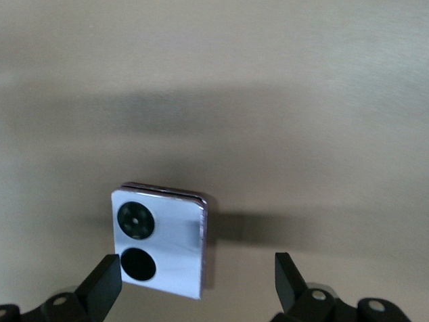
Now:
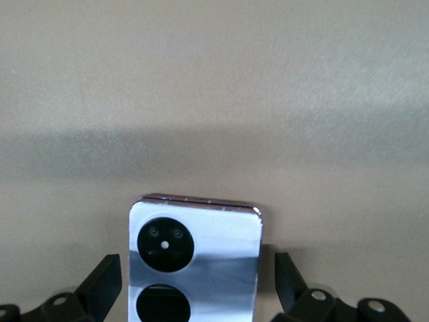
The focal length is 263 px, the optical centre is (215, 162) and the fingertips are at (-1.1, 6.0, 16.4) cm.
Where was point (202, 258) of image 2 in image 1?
[160, 231]
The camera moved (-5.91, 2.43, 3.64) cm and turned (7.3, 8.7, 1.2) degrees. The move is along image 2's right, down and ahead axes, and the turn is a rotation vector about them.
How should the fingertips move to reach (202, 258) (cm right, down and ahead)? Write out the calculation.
Match in image 1: (160, 231)
Lens distortion: small
Corrected for the turn = (160, 231) rotated by (-7.3, -8.7, -1.2) degrees = (115, 274)
Parallax in x = 115 − 202 = -87 px
Pixels from centre = 115 − 215 = -100 px
Depth = (focal length × move right − pixels from centre × move ahead) ÷ parallax = (263 × (-5.91) − (-100) × 3.64) ÷ (-87) = (-1554.33 − (-364)) ÷ (-87) = -1190.33 ÷ (-87) = 13.7 cm
Right of the camera = (x − centre x) × depth ÷ focal length = (202 − 215) × 13.7 ÷ 263 = -0.7 cm
Down from the camera = (y − centre y) × depth ÷ focal length = (258 − 162) × 13.7 ÷ 263 = 5.0 cm
Offset = (right, down, depth) − fingertips = (-0.7, 5.0, 13.7) − (-1.1, 6.0, 16.4) = (0.4, -1.0, -2.7) cm
Between the fingers? maybe
